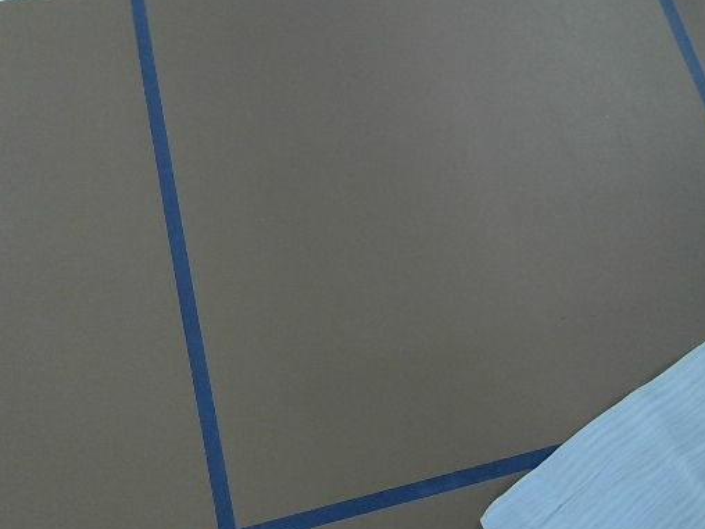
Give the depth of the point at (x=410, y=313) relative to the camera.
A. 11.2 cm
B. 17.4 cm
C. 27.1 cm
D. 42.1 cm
D. 42.1 cm
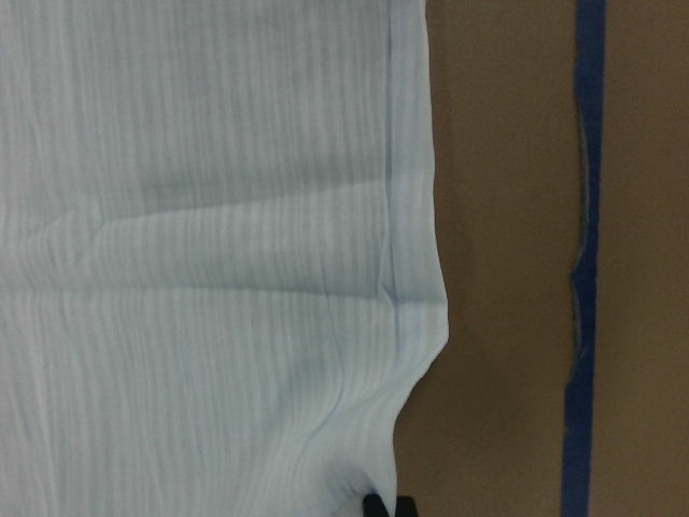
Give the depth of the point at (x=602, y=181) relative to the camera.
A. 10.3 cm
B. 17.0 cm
B. 17.0 cm
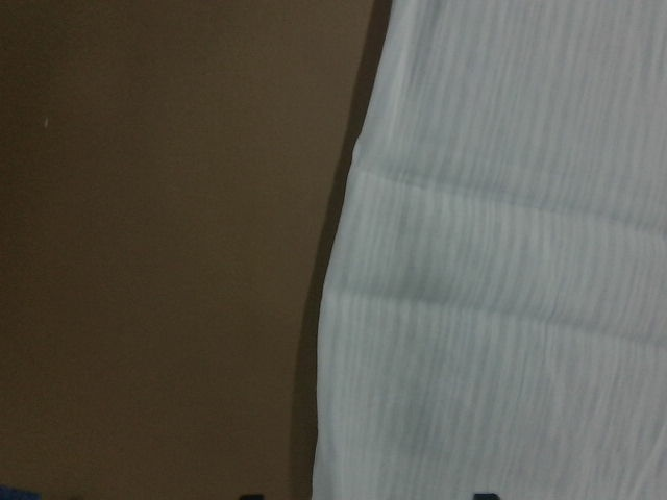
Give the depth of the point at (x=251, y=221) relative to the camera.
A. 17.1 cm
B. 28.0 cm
A. 17.1 cm
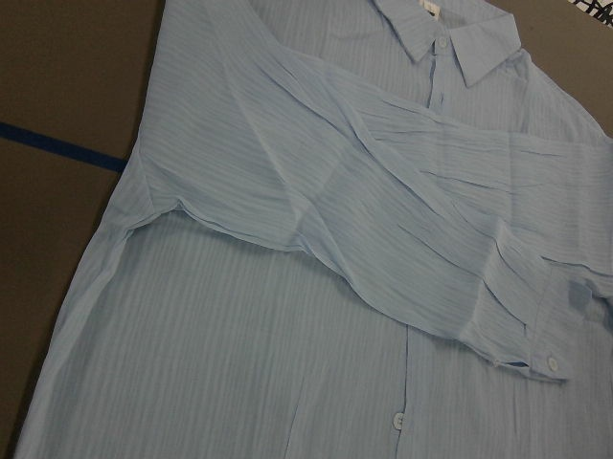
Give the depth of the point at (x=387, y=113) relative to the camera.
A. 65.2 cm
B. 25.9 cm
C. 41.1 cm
C. 41.1 cm
